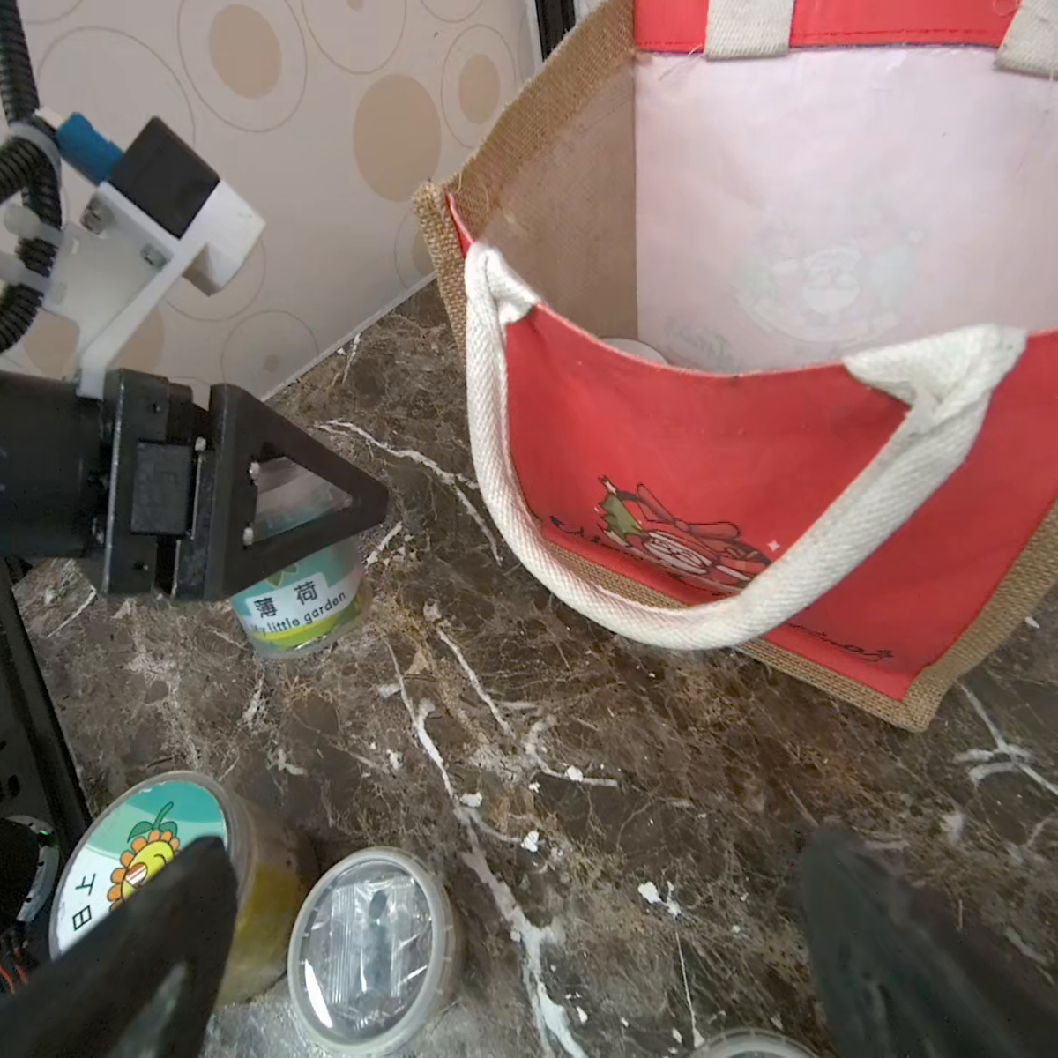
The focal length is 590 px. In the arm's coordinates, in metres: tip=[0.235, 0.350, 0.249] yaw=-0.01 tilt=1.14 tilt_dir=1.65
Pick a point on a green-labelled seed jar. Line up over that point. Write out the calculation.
Green-labelled seed jar: pixel (307, 606)
Spot straight below the gripper: (614, 972)
Offset right in the picture ~ -0.095 m
Offset up in the picture ~ 0.097 m
Picture right, in the arm's axes = (cos(yaw), sin(yaw)) = (cos(-0.01), sin(-0.01)) = (1.000, -0.010)
Picture up, in the arm's axes = (-sin(yaw), cos(yaw)) = (0.010, 1.000)
Move = offset right * picture right + offset up * picture up = -0.095 * (1.000, -0.010) + 0.097 * (0.010, 1.000) = (-0.094, 0.098) m
Target = tip + move = (0.235, 0.350) + (-0.094, 0.098) = (0.141, 0.448) m
Distance to move = sqrt((-0.094)**2 + 0.098**2) = 0.136 m
Lined up before the move (within 0.02 m)? 0.136 >= 0.02, so no
